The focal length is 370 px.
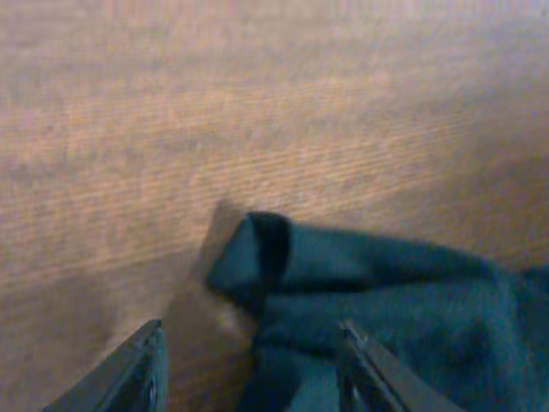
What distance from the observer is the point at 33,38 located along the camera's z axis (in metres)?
0.134

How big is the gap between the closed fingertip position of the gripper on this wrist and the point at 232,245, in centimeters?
4.0

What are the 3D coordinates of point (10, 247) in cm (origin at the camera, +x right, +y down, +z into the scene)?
(-8.2, 1.3, 11.0)

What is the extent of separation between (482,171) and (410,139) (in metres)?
0.040

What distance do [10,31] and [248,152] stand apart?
0.099 meters

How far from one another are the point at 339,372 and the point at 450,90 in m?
0.162

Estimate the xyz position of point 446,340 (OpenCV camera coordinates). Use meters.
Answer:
(0.060, 0.047, 0.132)

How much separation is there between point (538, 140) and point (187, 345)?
0.205 meters

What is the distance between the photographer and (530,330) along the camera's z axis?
149mm

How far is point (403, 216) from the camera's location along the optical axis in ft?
0.524

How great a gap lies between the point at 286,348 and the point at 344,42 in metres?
0.144

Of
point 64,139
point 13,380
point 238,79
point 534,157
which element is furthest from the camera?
point 534,157

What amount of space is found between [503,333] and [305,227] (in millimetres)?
79

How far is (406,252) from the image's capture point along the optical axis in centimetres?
14.3

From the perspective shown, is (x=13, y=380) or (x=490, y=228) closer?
(x=13, y=380)

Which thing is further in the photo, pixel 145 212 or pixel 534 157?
pixel 534 157

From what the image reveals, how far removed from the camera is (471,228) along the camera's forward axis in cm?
16.9

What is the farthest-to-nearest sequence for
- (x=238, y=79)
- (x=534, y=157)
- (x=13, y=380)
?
1. (x=534, y=157)
2. (x=238, y=79)
3. (x=13, y=380)

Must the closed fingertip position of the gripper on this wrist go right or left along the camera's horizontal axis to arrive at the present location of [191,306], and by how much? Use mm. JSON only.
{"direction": "left", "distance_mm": 21}

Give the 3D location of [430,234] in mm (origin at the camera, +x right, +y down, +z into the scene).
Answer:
(66, 12, 161)

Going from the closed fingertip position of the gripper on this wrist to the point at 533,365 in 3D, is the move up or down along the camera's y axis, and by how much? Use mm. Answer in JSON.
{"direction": "down", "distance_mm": 26}

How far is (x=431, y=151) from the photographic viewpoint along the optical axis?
177 millimetres

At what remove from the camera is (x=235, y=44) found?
16.2 cm

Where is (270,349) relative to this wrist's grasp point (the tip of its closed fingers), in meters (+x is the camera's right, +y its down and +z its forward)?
(0.005, 0.013, 0.026)

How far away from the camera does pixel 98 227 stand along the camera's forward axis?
0.120m

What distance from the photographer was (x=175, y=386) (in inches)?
4.42

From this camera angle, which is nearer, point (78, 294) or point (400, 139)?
point (78, 294)
